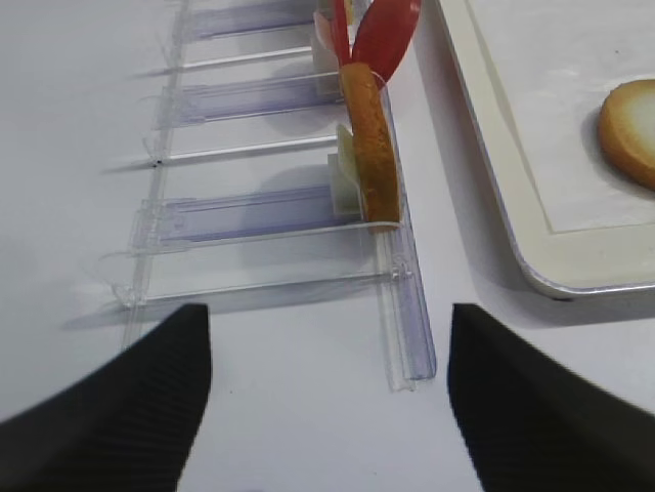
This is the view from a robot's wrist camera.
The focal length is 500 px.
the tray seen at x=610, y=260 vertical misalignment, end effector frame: 6 centimetres down.
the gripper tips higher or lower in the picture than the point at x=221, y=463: Higher.
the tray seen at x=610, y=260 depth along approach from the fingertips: 16 centimetres.
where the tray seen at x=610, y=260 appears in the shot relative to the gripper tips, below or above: Above.
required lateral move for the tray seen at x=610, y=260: Right.
